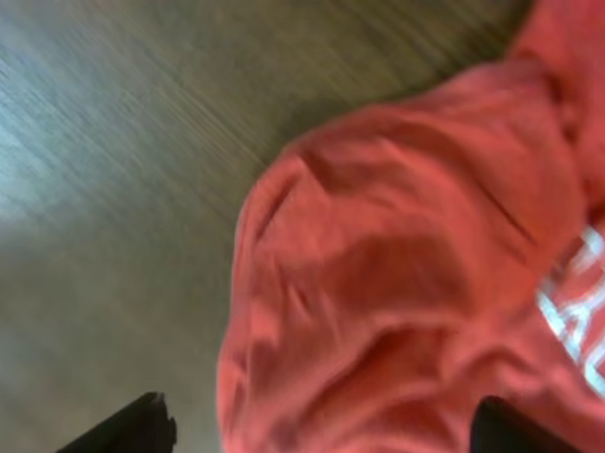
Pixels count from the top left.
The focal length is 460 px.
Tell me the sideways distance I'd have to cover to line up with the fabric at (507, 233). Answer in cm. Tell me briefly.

8cm to the right, more or less.

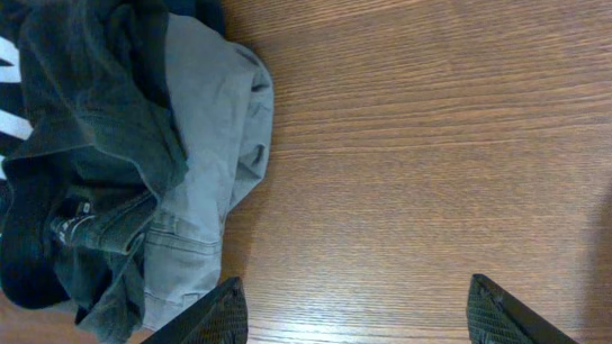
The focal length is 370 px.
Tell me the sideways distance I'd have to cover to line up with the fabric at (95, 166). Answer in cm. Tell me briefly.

18cm to the left, more or less.

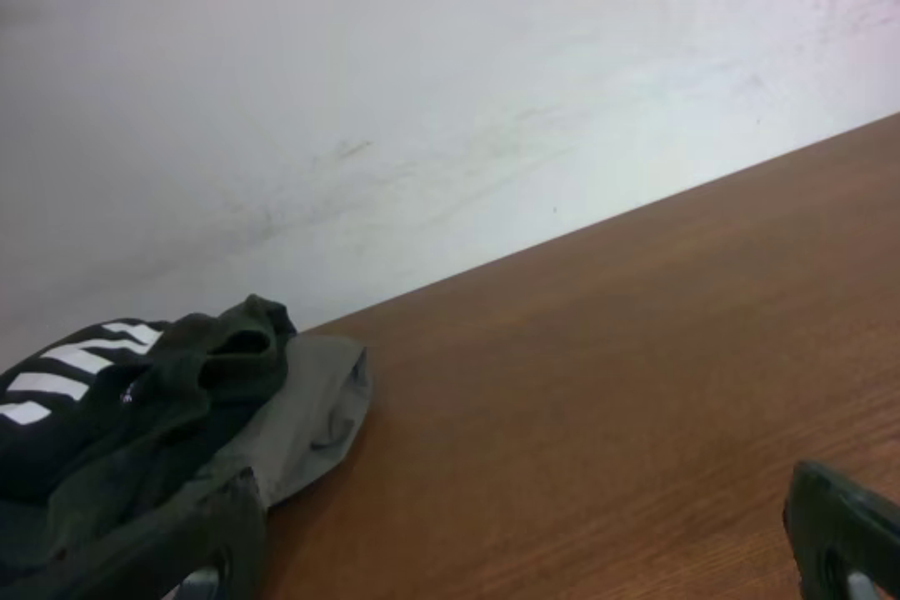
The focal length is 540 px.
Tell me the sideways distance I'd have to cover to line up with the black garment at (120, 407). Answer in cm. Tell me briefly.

24cm to the left, more or less.

